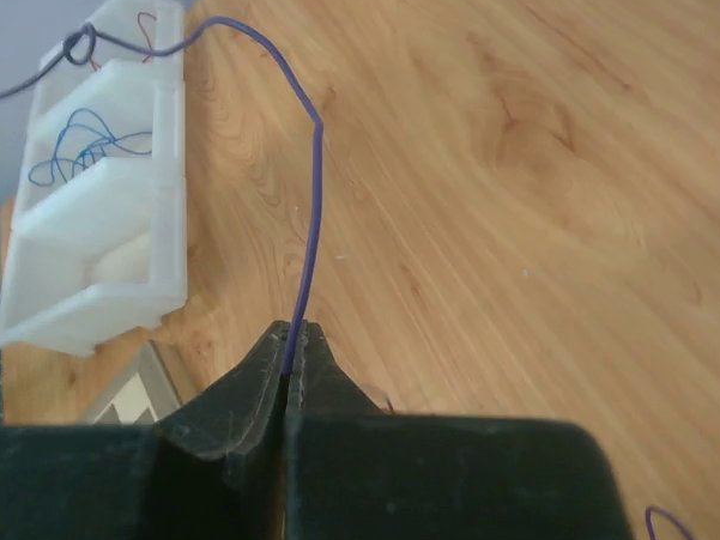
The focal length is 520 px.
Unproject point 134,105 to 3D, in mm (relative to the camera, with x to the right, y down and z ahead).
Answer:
(-225, -164, 493)

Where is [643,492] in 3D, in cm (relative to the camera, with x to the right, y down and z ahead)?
(13.1, 10.3, 24.9)

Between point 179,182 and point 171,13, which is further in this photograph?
point 171,13

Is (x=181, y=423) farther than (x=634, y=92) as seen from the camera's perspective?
No

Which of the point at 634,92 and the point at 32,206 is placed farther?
the point at 32,206

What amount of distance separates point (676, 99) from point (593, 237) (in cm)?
9.2

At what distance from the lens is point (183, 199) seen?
433mm

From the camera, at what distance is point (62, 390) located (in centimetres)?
46.8

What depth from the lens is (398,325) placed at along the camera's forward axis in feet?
1.101

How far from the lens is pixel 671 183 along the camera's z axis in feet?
0.961

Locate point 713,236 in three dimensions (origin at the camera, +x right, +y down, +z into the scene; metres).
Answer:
(0.177, -0.017, 0.275)

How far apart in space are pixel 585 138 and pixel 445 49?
0.137 metres

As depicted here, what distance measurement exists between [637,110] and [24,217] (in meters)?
0.498

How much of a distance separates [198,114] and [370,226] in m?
0.265

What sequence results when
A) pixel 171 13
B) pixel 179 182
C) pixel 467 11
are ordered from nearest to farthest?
1. pixel 467 11
2. pixel 179 182
3. pixel 171 13

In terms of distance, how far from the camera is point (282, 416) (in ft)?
0.268

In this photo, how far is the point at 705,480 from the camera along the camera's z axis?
0.792 ft

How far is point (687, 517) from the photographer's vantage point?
24.0cm

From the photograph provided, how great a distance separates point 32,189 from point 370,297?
372 millimetres

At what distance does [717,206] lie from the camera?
27.9 cm

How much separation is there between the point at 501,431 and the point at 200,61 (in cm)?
60.5

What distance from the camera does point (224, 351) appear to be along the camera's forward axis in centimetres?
39.4

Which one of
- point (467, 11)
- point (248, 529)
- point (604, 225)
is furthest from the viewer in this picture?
point (467, 11)
